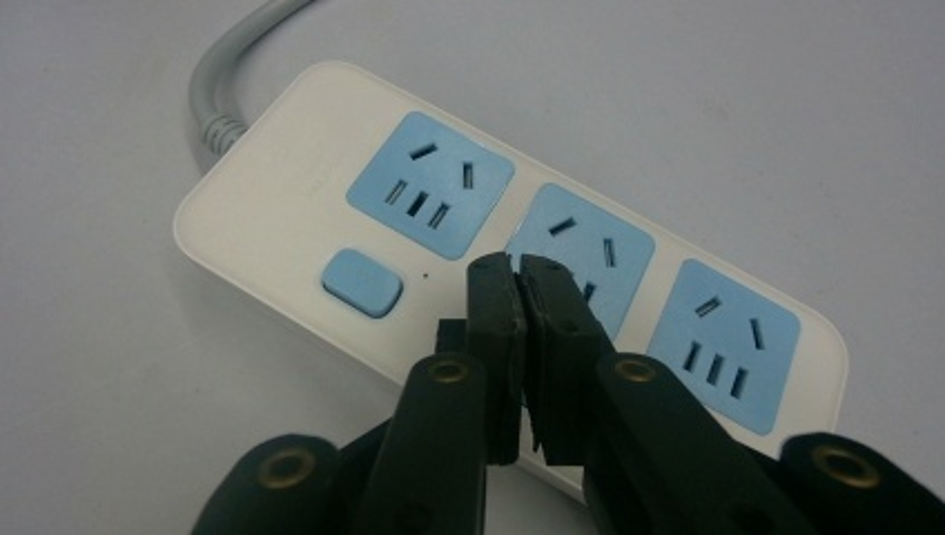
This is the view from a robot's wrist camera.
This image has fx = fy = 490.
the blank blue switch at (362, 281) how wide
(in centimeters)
About 1.2 cm across.
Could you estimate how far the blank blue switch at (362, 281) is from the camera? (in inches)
Its depth is about 4.5 in.
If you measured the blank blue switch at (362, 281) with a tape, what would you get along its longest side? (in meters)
I'd put the blank blue switch at (362, 281) at 0.018 m.
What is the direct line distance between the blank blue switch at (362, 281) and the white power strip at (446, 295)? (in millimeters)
Estimated: 20 mm.
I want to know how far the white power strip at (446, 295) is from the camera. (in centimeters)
Maybe 11.6 cm.
